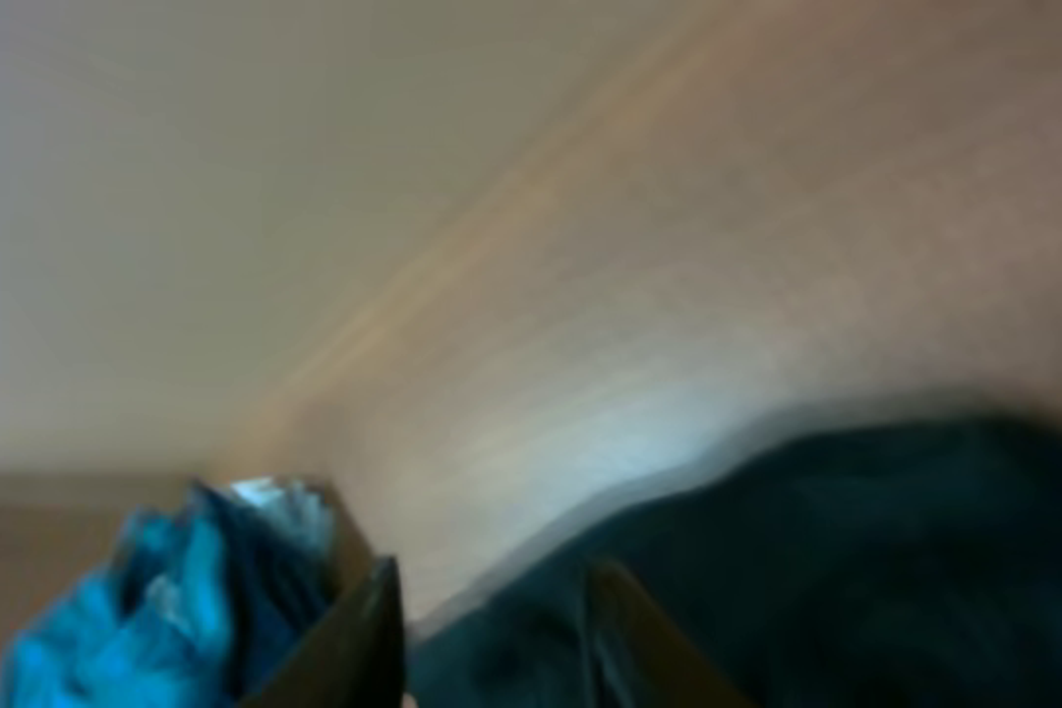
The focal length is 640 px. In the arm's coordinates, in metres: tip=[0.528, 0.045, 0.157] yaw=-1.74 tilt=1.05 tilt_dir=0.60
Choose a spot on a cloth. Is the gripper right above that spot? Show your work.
Cloth: at (899, 569)
Spot straight below the gripper: (905, 549)
Error right in the picture ≈ -0.003 m
Error up in the picture ≈ -0.006 m
Picture right, in the arm's axes = (cos(yaw), sin(yaw)) = (cos(-1.74), sin(-1.74)) = (-0.168, -0.986)
Picture up, in the arm's axes = (-sin(yaw), cos(yaw)) = (0.986, -0.168)
Move = error right * picture right + error up * picture up = -0.003 * (-0.168, -0.986) + (-0.006) * (0.986, -0.168) = (-0.005, 0.004) m
Target = tip + move = (0.528, 0.045) + (-0.005, 0.004) = (0.523, 0.049) m
Length of the move = sqrt((-0.005)^2 + 0.004^2) = 0.006 m
Lined up (within 0.02 m)? 0.006 < 0.02, so yes
